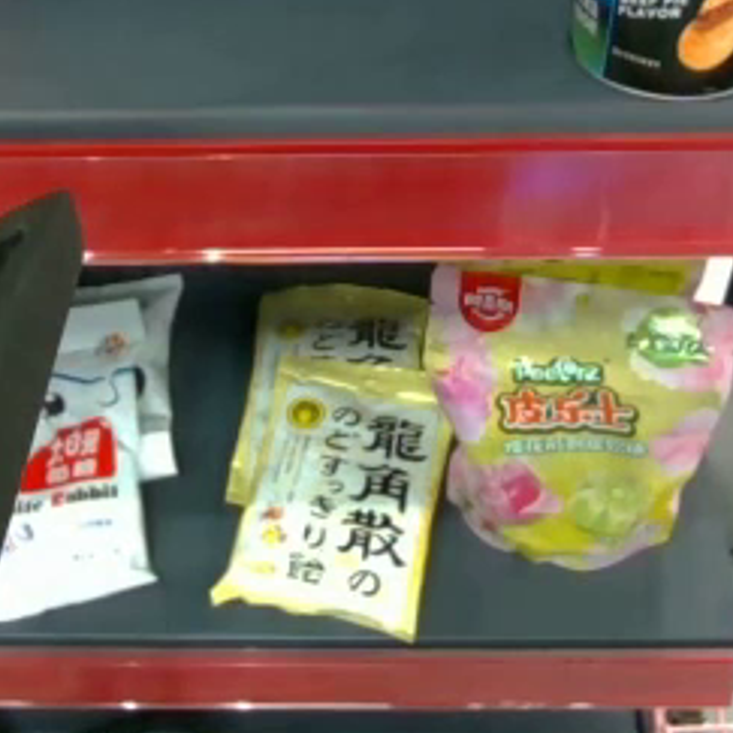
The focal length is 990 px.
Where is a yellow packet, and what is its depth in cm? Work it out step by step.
Location: (333, 541)
Endpoints: (313, 613), (361, 365)
Size in pixels = sqrt((361 - 313)**2 + (613 - 365)**2) = 253 px
Physical size ~ 18.6 cm
Distance from the camera = focal length * physical size / size in pixels = 990 * 18.6 / 253 = 72.8 cm
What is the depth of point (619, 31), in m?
0.301
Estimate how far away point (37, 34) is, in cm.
35.2
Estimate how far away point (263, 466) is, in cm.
70.5
